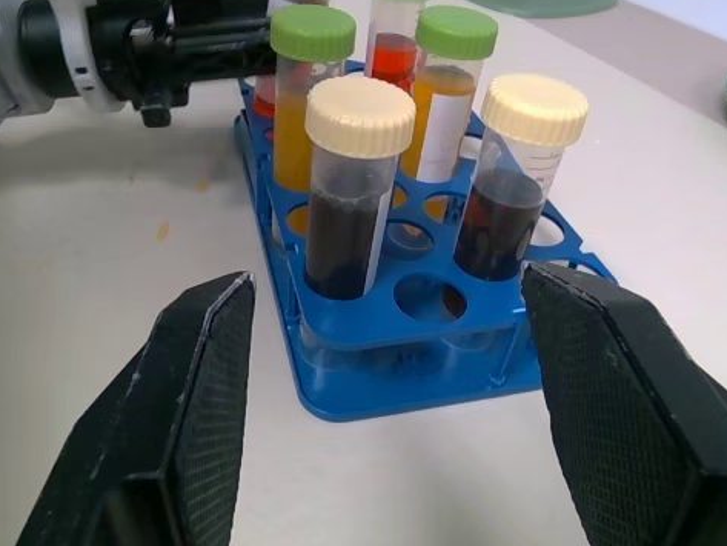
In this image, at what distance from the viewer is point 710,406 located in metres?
0.07

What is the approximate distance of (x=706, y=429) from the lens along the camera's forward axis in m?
0.06

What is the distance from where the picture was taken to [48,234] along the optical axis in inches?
11.94

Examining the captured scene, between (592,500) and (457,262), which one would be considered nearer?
(592,500)

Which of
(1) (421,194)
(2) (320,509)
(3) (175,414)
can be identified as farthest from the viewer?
(1) (421,194)

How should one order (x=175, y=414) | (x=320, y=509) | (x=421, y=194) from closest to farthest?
(x=175, y=414) < (x=320, y=509) < (x=421, y=194)

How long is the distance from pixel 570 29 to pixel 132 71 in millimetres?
515

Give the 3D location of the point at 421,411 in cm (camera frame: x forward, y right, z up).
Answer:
(25.0, 2.3, -5.6)

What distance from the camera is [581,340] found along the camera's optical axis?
81 mm

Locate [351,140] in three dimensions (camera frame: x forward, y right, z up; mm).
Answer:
(186, -4, 41)

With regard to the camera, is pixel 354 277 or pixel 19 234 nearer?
pixel 354 277

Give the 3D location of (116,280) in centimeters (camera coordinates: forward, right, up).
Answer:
(28.5, -11.9, -0.4)

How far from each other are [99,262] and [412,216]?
15.6cm

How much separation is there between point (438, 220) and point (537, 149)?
7.3cm

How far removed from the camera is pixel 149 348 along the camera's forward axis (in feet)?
0.24

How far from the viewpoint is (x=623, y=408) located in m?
0.07

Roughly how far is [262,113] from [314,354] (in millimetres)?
141

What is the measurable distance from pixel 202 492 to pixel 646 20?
29.96 inches

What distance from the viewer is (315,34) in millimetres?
228

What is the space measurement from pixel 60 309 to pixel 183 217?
84 mm

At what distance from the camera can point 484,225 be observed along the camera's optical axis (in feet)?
0.76

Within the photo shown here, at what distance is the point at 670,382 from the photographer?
0.220 feet

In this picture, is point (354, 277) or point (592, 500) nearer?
point (592, 500)
